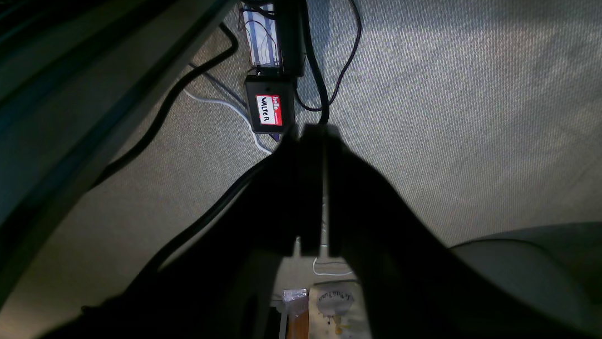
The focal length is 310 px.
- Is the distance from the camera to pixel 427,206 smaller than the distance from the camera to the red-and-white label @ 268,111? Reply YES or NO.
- NO
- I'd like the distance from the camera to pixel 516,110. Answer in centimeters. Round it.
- Roughly 64 cm.
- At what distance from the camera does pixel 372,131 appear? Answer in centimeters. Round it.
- Around 70 cm.
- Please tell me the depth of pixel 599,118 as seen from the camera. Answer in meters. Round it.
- Roughly 0.64 m from the viewpoint.
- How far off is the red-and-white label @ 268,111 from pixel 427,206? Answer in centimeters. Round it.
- About 54 cm.
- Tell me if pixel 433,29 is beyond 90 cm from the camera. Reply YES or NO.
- NO
